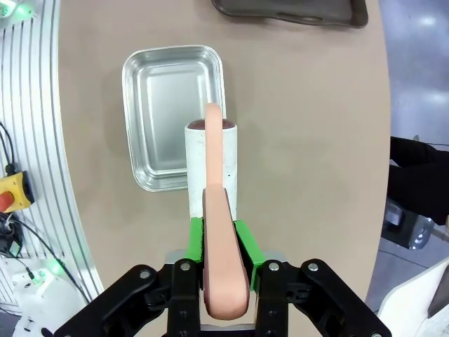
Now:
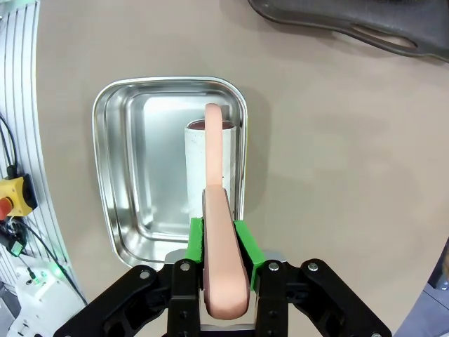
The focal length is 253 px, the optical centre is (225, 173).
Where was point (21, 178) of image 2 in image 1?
[20, 173]
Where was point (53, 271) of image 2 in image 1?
[51, 268]
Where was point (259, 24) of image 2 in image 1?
[219, 19]
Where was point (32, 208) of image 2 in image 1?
[30, 203]
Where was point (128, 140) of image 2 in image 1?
[137, 100]
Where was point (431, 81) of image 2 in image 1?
[340, 41]
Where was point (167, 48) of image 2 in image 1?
[161, 38]
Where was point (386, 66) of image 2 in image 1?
[304, 36]
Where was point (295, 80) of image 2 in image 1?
[245, 51]
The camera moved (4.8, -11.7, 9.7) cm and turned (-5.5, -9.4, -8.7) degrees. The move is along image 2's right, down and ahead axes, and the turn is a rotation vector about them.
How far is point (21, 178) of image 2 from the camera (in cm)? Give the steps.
Same point in image 1: (20, 173)
Lens distortion: too large to triangulate
Estimated depth ≈ 40.3 cm
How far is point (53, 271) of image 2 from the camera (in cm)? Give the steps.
Same point in image 1: (51, 268)
Lens distortion: too large to triangulate
Estimated depth ≈ 49.8 cm
